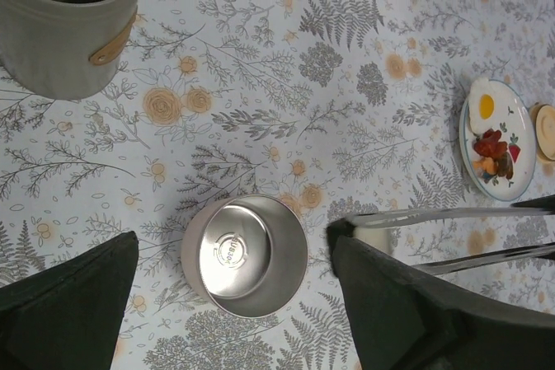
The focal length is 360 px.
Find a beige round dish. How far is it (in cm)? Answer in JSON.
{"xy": [549, 123], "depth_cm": 67.4}
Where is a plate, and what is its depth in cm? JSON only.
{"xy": [500, 189], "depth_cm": 59.5}
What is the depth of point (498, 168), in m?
0.580
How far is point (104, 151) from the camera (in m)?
0.337
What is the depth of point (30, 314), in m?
0.076
